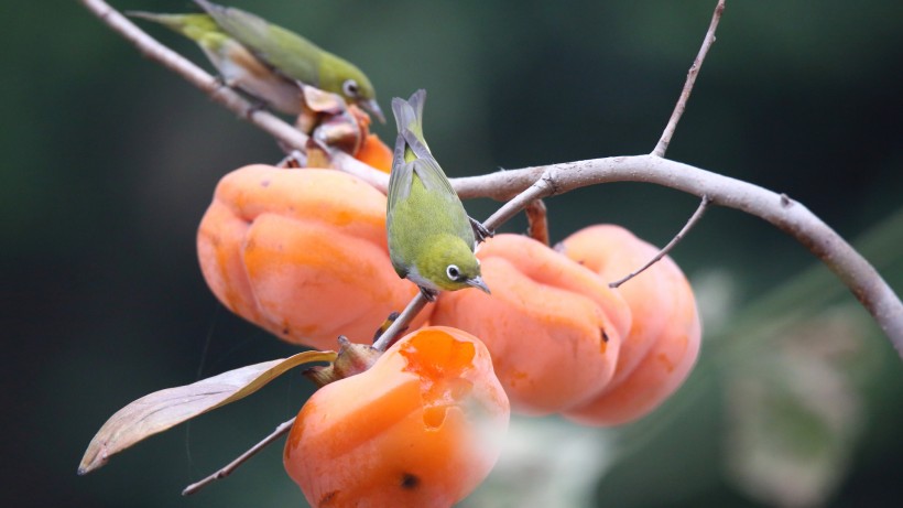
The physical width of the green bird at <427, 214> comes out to 1.4 inches.
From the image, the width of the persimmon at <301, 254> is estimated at 2.7 inches.
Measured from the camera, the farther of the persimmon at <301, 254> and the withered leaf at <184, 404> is the persimmon.
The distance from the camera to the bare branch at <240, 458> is 21.0 inches.
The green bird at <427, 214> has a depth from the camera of 27.9 inches.
